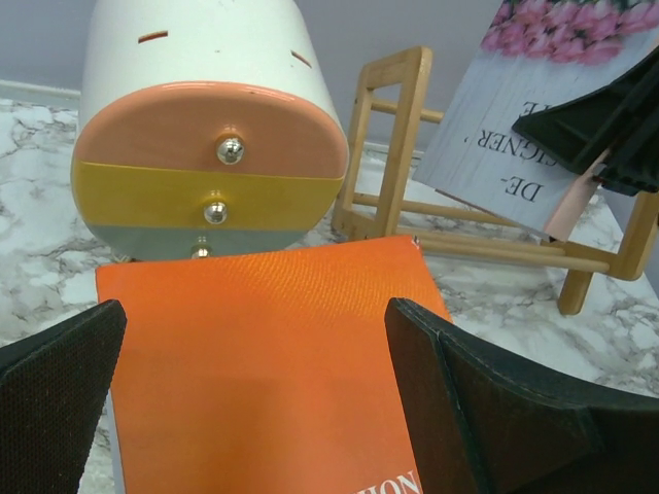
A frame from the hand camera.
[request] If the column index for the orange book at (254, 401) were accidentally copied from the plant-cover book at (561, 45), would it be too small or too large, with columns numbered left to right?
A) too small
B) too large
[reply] B) too large
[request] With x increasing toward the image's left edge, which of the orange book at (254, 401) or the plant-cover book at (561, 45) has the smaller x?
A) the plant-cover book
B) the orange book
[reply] A) the plant-cover book
